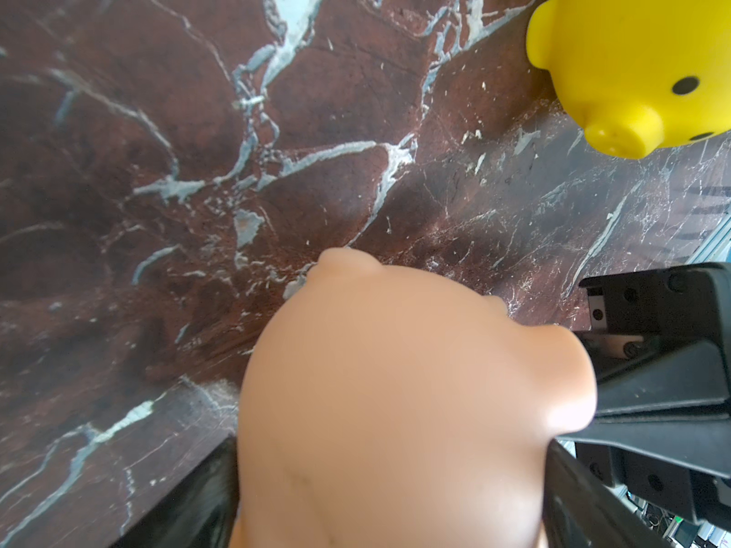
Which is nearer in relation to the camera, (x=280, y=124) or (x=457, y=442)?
(x=457, y=442)

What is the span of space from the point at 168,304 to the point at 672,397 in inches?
7.36

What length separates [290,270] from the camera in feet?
0.446

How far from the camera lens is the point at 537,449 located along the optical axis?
2.91 inches

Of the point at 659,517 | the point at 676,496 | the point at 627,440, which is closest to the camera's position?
the point at 627,440

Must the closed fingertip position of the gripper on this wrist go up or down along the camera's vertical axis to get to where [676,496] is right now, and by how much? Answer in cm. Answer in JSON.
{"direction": "down", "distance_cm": 4.2}

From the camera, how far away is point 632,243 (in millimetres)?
303

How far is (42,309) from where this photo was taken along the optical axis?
0.102m

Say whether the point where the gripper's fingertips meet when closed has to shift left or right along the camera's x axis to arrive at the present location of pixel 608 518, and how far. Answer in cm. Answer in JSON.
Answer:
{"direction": "right", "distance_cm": 4.6}

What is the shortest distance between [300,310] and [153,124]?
7.3cm

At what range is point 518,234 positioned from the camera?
20.6cm

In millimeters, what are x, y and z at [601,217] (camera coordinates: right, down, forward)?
(208, -46, 256)

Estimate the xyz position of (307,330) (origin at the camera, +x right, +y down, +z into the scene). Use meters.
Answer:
(-0.015, 0.014, 0.083)

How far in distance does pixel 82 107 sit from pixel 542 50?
7.67 inches

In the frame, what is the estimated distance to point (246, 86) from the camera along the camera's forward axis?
0.108 metres

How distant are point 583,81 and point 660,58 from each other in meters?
0.030

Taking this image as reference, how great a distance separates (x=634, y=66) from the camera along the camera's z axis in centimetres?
11.6

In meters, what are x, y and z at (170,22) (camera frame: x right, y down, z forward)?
(-0.057, -0.070, 0.095)

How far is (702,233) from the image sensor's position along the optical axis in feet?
1.366

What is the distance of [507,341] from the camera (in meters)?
0.080

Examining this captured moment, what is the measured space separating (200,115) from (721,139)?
548 millimetres

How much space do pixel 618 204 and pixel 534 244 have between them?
0.399 ft

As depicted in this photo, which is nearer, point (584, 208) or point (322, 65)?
point (322, 65)

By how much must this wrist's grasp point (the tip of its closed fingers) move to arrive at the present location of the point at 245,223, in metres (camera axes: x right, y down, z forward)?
(-0.052, -0.068, 0.026)

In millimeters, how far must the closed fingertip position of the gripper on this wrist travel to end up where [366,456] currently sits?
31

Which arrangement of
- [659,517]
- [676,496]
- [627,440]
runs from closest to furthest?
[627,440] → [676,496] → [659,517]

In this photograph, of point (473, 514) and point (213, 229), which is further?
point (213, 229)
